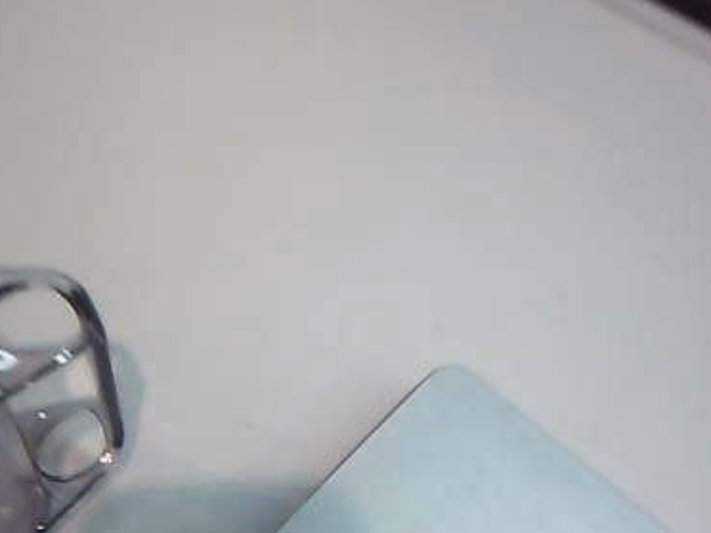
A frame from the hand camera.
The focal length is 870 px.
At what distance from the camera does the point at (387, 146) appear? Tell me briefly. The point at (387, 146) is at a depth of 36.0cm.
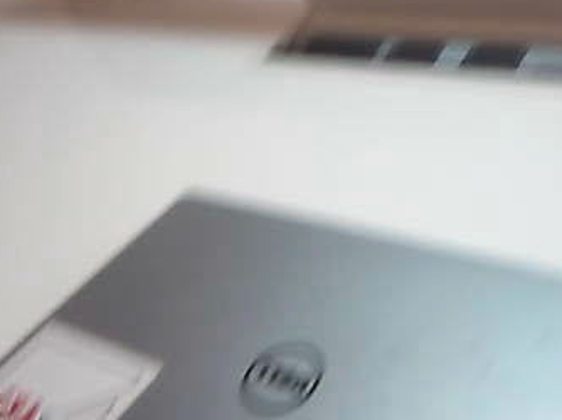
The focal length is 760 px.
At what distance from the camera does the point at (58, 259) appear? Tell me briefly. The point at (58, 259) is at a depth of 54.3cm.
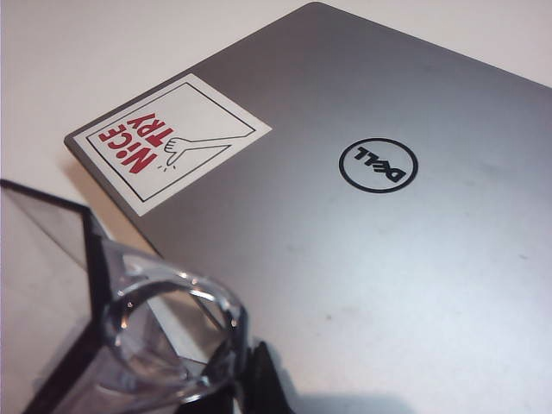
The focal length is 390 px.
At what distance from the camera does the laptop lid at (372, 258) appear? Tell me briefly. The laptop lid at (372, 258) is at a depth of 17.3cm.
